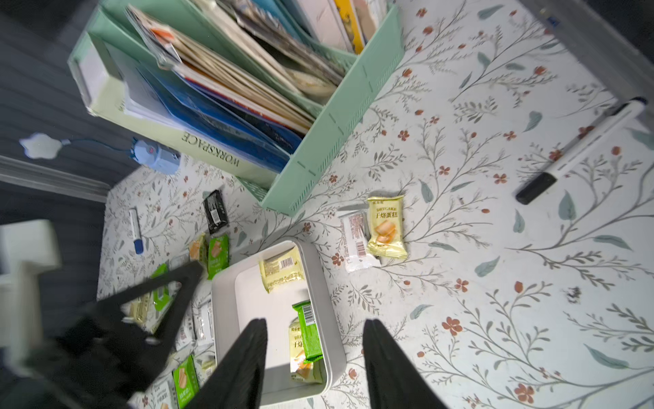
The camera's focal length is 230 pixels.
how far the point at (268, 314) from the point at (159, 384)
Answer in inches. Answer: Looks like 11.7 in.
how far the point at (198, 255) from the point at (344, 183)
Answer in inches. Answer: Looks like 13.2 in.
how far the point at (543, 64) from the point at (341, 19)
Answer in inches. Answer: Looks like 11.0 in.
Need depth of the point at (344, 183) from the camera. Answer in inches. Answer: 15.2 in, roughly.
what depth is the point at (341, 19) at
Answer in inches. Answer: 14.0 in.
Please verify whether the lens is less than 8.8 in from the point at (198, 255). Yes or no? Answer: No
